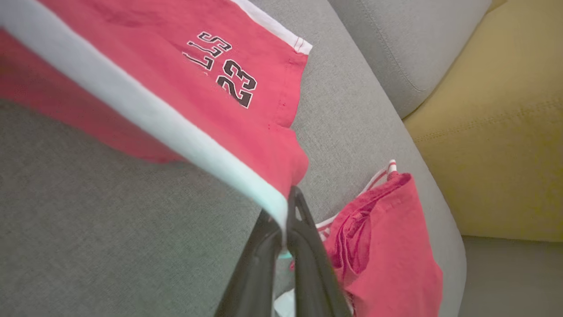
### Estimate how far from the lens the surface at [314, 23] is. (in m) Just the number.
0.260

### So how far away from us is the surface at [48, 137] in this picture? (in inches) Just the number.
5.3

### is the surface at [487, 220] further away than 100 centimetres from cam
no

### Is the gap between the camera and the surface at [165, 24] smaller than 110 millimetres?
no

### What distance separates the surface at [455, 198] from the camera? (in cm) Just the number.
45.3

